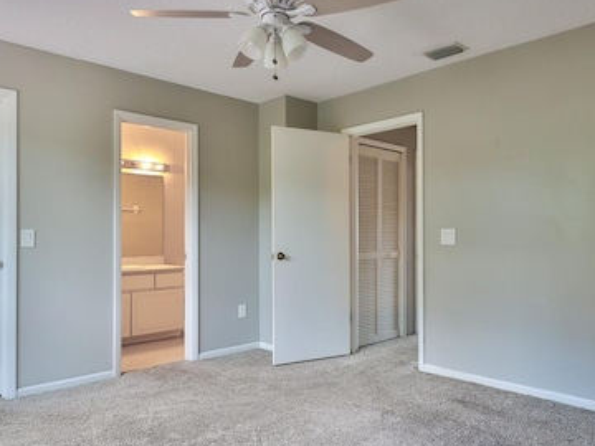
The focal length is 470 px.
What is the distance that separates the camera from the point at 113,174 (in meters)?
3.63

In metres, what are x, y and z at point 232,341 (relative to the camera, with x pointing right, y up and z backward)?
(-0.59, -1.09, -4.37)

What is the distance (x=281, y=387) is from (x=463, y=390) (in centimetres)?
127

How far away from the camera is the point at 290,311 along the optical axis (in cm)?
398

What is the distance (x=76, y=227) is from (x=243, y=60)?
183 cm

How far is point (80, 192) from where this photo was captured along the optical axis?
3.49 meters

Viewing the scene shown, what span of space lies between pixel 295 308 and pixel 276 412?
47.9 inches

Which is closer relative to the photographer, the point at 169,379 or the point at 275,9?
the point at 275,9

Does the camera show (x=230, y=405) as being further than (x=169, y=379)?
No

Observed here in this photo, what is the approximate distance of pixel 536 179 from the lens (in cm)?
304

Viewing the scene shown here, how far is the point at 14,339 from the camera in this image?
3.19 m

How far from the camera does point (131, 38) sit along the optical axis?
10.1 feet

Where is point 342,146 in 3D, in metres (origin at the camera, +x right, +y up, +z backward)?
(0.42, 0.70, -4.25)

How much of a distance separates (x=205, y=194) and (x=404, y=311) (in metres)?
2.41

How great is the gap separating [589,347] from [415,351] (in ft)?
5.53

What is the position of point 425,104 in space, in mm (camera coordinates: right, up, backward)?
(1026, 940, -3683)

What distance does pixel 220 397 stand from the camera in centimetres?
316

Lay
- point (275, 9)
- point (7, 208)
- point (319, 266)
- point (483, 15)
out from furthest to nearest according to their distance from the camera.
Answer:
point (319, 266)
point (7, 208)
point (483, 15)
point (275, 9)

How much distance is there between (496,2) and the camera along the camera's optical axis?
2.55 m

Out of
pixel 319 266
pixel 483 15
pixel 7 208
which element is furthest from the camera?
pixel 319 266

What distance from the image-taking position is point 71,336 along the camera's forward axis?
3.46m

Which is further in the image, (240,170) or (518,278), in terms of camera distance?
(240,170)

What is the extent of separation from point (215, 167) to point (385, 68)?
173 centimetres
